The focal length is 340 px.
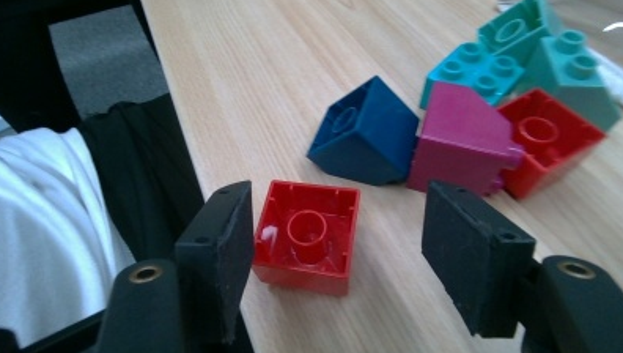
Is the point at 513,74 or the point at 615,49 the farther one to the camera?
the point at 615,49

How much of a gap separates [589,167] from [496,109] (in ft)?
0.165

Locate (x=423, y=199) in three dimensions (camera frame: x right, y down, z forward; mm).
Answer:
(46, 9, 138)

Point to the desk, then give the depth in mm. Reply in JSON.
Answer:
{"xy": [293, 87], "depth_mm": 184}

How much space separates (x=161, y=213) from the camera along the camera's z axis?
19.8 centimetres

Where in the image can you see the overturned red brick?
(309, 235)

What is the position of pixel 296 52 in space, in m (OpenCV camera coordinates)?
(-0.009, -0.072, 0.201)

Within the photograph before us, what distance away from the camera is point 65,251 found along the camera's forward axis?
166 mm

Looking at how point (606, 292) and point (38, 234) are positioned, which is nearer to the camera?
point (606, 292)

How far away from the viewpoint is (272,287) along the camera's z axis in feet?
0.404

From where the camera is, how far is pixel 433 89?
0.131 metres

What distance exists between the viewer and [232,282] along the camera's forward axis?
7.3 cm

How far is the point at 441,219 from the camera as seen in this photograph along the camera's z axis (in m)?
0.086

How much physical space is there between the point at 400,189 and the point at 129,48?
1497 mm

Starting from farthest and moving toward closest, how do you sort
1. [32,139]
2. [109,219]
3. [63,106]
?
[63,106], [32,139], [109,219]

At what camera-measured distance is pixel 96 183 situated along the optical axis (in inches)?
7.97

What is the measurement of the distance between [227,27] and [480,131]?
0.172 meters

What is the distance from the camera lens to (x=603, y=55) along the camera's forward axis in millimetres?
181

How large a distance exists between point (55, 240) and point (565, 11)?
0.310m
